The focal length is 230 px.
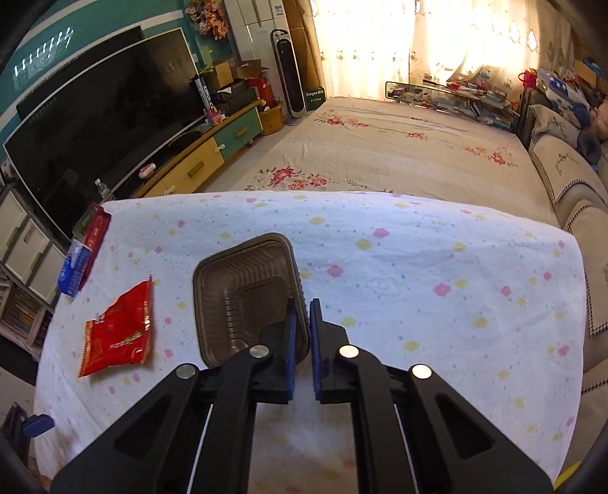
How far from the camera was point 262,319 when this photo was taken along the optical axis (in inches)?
4.93

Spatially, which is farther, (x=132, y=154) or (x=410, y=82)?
(x=410, y=82)

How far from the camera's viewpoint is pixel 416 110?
1512mm

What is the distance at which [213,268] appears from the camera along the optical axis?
5.64 inches

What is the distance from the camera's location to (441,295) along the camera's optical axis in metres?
0.122

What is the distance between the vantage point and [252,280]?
13.6cm

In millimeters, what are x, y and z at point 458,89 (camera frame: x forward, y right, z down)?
(1354, 1385, -1416)

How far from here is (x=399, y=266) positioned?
13.7cm

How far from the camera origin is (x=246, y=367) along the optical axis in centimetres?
6.5

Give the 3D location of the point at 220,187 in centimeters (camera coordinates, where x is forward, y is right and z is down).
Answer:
(148.3, -54.7, -41.5)

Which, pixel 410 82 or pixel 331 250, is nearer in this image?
pixel 331 250

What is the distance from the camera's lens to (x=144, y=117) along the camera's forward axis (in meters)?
1.138

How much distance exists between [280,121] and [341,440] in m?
2.200

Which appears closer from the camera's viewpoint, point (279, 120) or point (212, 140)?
point (212, 140)

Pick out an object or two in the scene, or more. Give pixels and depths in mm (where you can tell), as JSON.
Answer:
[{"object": "flowered tablecloth", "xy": [418, 266], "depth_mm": 134}, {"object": "brown plastic tray", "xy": [243, 293], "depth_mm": 135}, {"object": "sofa", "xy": [570, 182]}, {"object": "TV", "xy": [99, 125]}]

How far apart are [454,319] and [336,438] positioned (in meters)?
0.096

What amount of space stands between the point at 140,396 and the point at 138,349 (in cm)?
3.9

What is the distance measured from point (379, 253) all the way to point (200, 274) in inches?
4.60
